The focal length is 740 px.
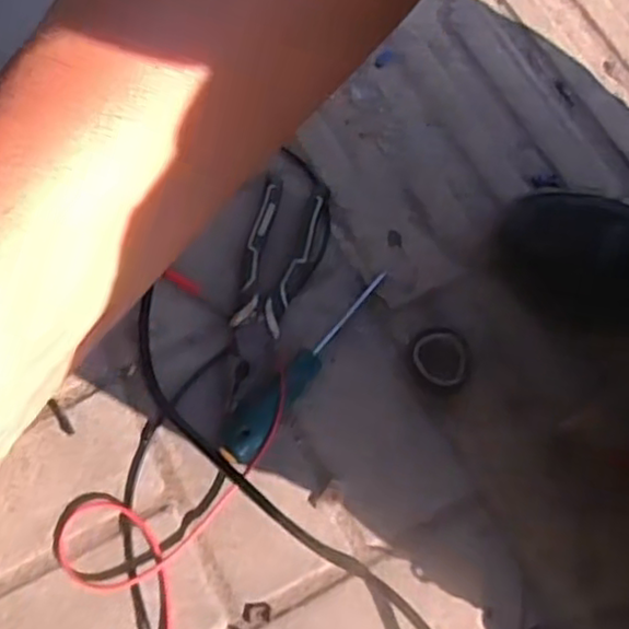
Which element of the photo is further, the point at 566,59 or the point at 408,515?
the point at 566,59

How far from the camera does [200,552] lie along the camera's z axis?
52.7 centimetres

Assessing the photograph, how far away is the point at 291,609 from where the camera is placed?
0.524m

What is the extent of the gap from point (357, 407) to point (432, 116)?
0.270 metres

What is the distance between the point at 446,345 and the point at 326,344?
0.090 metres

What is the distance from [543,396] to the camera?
0.574 metres

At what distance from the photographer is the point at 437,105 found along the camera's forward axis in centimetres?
65.4

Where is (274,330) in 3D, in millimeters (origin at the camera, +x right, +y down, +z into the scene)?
(-31, 12, 562)

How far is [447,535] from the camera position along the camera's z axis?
0.548 metres

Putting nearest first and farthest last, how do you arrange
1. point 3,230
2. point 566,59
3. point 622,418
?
point 3,230 < point 622,418 < point 566,59

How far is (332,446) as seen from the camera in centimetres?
55.7

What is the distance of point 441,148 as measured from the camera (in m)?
0.644

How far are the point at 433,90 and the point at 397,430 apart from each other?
12.06 inches

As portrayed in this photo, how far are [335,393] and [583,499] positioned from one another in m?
0.196

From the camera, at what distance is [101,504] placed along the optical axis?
525 millimetres

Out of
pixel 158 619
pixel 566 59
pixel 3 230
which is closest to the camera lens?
pixel 3 230

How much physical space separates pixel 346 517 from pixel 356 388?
9.4 centimetres

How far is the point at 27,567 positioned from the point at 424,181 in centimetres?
42.7

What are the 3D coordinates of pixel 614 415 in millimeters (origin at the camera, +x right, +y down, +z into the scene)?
(224, 74, 571)

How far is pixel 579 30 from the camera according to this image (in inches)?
27.14

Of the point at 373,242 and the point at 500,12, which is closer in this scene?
the point at 373,242

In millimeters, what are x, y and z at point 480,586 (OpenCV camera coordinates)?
(116, 190, 541)

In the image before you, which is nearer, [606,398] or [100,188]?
[100,188]
